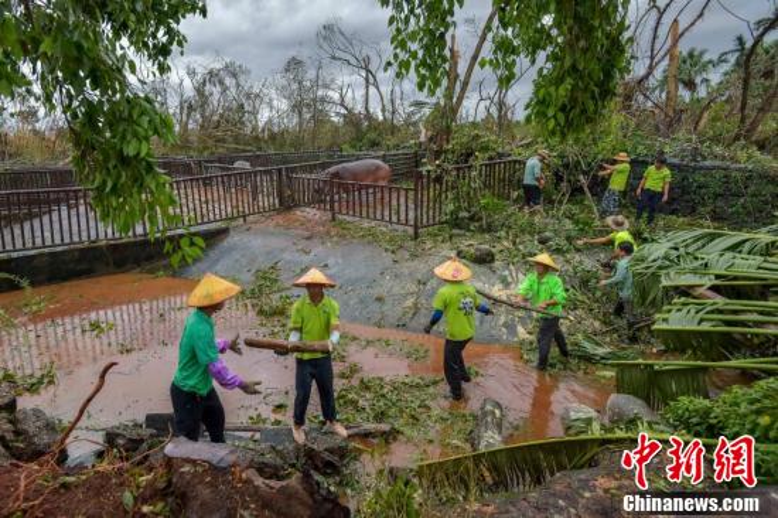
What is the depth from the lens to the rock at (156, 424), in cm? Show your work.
Edge pixels: (143, 424), (173, 424)
Real size parallel to the image plane ≈ 27.7 cm
Size in pixels = 173 - 143 = 30 px
Focal length ≈ 540 px
Depth = focal length × real size / size in pixels = 540 × 27.7 / 30 = 498.6 cm
